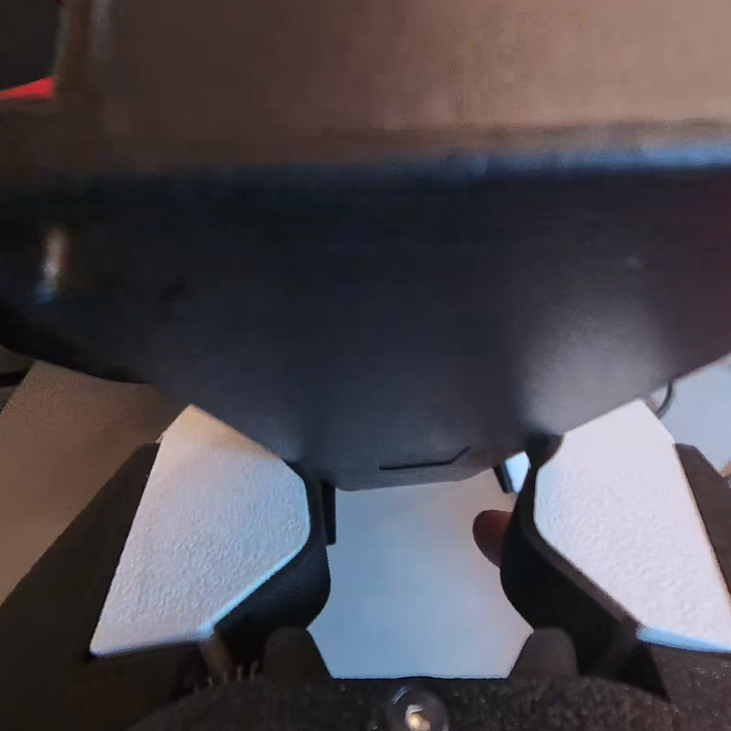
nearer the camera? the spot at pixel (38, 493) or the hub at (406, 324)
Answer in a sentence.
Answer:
Looking at the spot at pixel (38, 493) and the hub at (406, 324), what sits nearer the lens is the hub at (406, 324).
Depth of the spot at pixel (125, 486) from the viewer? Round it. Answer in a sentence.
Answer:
The distance between the lens and the spot at pixel (125, 486) is 3 inches.
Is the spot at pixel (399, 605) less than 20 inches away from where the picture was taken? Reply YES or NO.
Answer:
YES.
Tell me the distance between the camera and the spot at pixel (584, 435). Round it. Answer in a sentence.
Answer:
The camera is separated from the spot at pixel (584, 435) by 3 inches.
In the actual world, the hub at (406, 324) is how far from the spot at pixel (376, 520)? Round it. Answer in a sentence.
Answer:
The spot at pixel (376, 520) lies at a distance from the hub at (406, 324) of about 8 inches.
